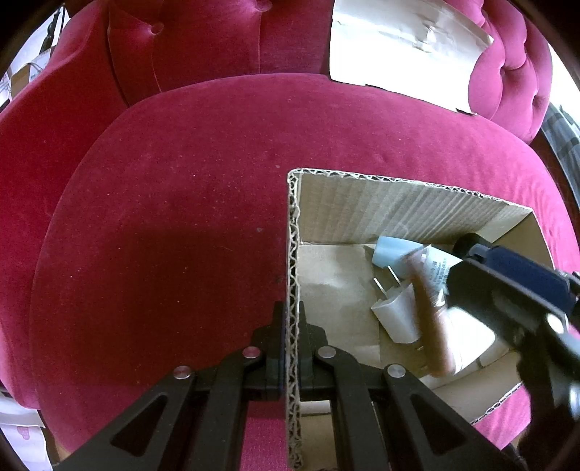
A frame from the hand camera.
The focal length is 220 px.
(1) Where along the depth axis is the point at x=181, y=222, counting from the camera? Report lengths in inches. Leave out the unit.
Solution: 6.3
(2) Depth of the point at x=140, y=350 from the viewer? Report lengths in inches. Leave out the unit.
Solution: 4.7
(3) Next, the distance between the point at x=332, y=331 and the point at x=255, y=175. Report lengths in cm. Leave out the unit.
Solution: 13.4
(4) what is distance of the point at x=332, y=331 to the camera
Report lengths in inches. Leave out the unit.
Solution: 5.0
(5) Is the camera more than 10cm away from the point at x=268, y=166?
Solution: Yes.
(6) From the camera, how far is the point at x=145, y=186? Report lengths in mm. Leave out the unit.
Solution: 177
